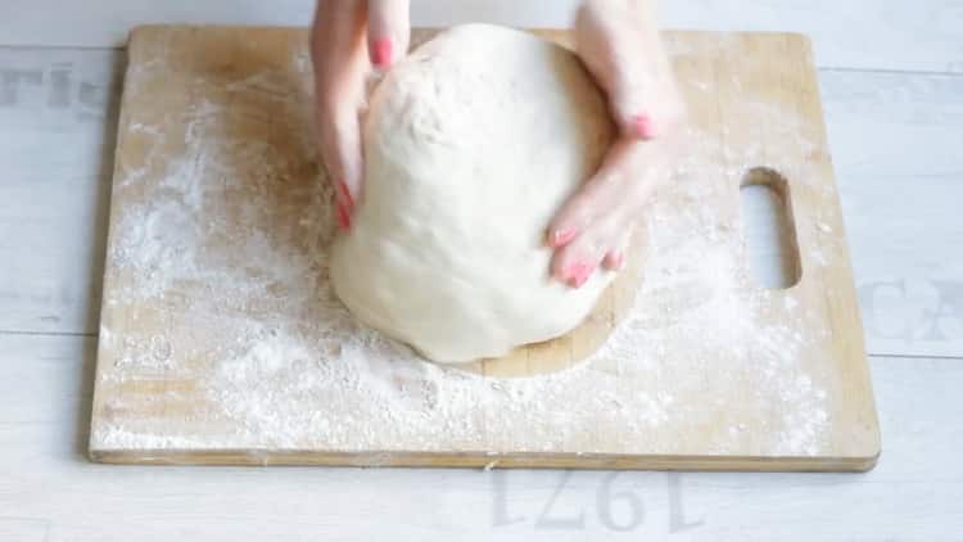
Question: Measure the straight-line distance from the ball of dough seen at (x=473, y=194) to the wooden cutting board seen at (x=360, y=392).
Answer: They're about 13.9 centimeters apart.

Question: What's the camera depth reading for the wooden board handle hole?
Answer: 110.7 centimeters.

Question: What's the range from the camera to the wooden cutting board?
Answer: I'd estimate 103.0 centimeters.

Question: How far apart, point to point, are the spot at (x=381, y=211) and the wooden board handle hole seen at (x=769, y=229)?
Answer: 25.8 centimeters

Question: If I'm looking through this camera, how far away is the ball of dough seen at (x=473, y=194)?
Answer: Maybe 97.0 centimeters.

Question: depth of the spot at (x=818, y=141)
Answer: Estimated at 111.7 centimeters.

